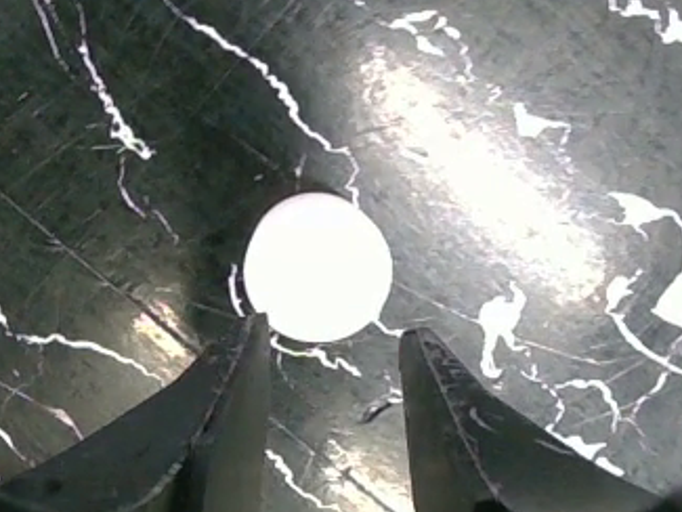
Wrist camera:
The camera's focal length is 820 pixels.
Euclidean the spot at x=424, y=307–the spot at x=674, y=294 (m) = 0.062
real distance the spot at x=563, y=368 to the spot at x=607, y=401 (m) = 0.015
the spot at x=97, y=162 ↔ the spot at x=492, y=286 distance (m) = 0.094
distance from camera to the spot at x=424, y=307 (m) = 0.194
